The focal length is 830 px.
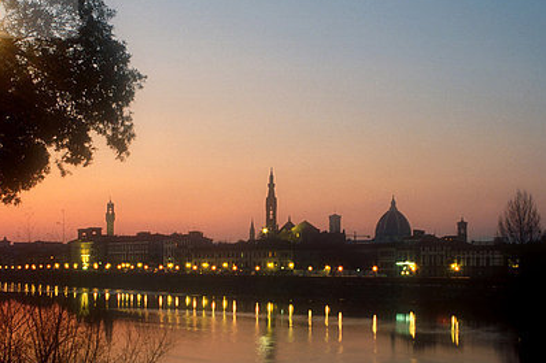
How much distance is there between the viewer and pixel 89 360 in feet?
45.5

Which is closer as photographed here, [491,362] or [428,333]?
[491,362]

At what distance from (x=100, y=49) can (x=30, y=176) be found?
303 centimetres

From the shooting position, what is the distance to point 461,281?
68.0 m

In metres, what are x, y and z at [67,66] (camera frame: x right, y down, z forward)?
(-3.75, -2.10, 15.24)

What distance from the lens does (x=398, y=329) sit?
154 ft

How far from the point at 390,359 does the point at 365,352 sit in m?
2.24

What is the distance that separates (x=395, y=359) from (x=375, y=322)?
18822 millimetres

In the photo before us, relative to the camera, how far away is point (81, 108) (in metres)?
15.8

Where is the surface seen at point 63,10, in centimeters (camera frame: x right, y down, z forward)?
(-382, -313, 1529)

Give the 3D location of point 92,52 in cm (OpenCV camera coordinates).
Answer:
(-334, -238, 1544)

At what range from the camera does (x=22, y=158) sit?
52.2 feet

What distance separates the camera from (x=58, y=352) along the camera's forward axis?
43.8 feet

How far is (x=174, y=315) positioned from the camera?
56.2 metres

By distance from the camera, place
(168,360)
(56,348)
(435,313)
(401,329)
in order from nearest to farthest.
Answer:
(56,348), (168,360), (401,329), (435,313)

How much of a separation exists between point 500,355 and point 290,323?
1741 centimetres

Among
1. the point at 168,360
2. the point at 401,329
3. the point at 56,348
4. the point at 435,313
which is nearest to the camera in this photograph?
the point at 56,348

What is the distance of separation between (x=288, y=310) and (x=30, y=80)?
167ft

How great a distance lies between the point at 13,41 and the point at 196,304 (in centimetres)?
5853

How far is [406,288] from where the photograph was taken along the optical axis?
7425 cm

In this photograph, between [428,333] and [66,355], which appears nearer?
[66,355]

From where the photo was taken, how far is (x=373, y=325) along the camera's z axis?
163 ft

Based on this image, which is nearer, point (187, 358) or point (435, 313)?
point (187, 358)
